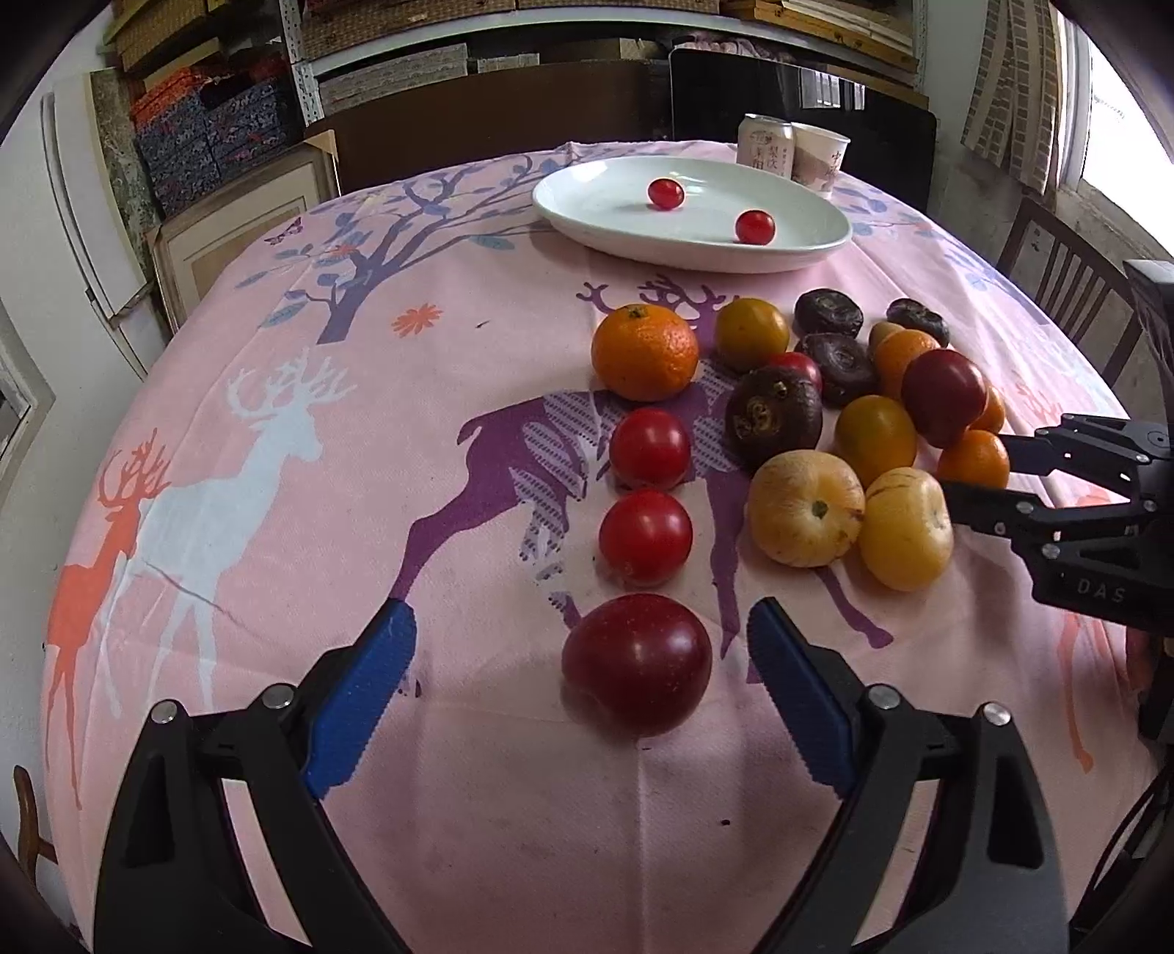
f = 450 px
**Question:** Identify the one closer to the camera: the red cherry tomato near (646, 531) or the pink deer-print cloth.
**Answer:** The red cherry tomato.

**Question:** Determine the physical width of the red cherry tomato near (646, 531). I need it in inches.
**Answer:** 1.1 inches.

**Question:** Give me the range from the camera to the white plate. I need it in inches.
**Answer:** 13.3 inches.

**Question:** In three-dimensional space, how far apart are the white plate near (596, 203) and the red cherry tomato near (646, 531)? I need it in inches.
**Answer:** 12.9 inches.

